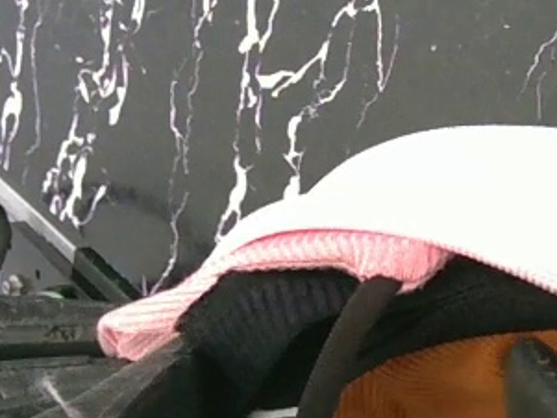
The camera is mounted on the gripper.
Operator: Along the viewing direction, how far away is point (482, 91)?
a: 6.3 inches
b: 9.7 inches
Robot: b: 9.7 inches
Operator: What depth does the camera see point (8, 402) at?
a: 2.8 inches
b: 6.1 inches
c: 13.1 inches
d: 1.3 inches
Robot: b: 6.1 inches
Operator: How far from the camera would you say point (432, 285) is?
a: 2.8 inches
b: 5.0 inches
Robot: b: 5.0 inches
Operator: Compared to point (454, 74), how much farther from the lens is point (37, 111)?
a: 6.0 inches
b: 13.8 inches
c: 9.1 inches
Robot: c: 9.1 inches
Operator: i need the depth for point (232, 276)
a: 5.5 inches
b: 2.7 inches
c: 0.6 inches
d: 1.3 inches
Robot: a: 5.5 inches
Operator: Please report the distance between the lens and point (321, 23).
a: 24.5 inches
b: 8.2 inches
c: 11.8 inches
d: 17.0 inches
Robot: c: 11.8 inches
